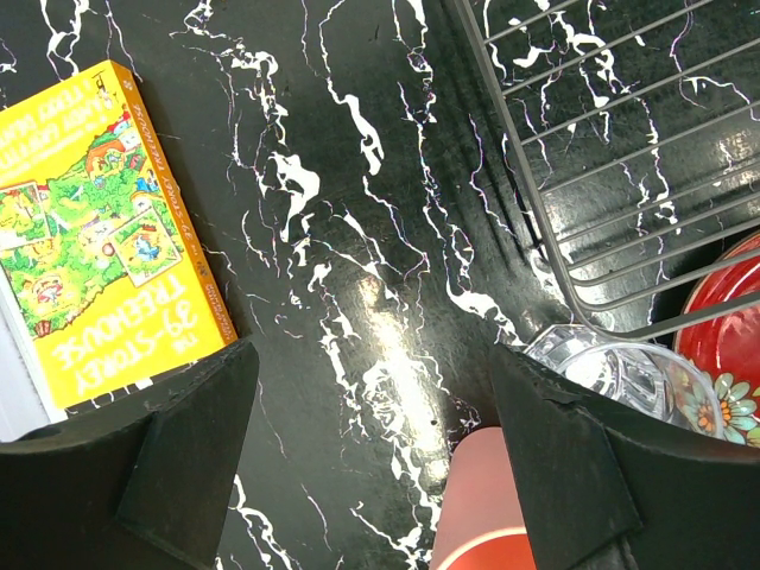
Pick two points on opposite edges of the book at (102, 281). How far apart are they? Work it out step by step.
Real size ≈ 19.7 cm
Opposite edges: (30, 98), (141, 380)
Size in the image = √((141 − 30)² + (380 − 98)²) = 303 px
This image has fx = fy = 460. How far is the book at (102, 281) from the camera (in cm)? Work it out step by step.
Depth = focal length × real size / size in the image = 460 × 19.7 / 303 = 29.9 cm
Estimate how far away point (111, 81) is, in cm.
28.9
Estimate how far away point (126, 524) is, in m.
0.071
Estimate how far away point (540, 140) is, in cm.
28.1
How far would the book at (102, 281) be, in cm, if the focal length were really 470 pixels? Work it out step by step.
Depth = focal length × real size / size in the image = 470 × 19.7 / 303 = 30.6 cm
